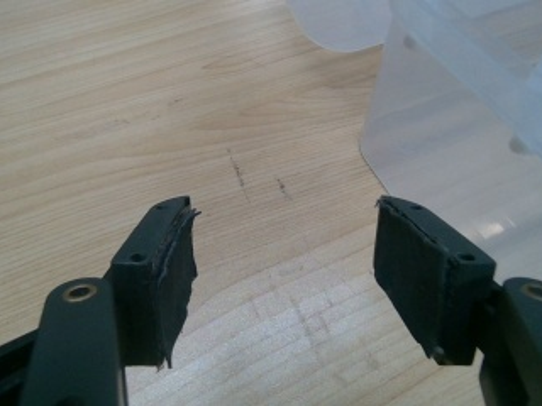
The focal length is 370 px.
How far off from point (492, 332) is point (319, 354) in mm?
108

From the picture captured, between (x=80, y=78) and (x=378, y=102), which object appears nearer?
(x=378, y=102)

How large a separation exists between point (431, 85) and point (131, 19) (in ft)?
0.838

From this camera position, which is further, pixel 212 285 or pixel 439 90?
pixel 212 285

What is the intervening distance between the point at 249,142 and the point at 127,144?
78 mm

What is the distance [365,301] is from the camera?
180 mm

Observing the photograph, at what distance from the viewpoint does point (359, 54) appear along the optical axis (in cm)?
27.3

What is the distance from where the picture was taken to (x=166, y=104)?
0.249 metres

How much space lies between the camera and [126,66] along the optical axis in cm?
26.8

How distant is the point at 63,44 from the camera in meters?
0.282

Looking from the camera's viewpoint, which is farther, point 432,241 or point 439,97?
point 439,97

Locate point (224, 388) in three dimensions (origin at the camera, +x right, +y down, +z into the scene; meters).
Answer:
(-0.021, 0.081, 0.160)

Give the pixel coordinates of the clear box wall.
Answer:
(481, 127)

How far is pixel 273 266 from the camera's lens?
189mm

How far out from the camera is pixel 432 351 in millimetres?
79

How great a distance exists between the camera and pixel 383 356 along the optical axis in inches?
6.58

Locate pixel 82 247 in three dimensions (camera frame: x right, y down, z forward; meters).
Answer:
(-0.103, 0.024, 0.193)

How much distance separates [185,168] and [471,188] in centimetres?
15.0
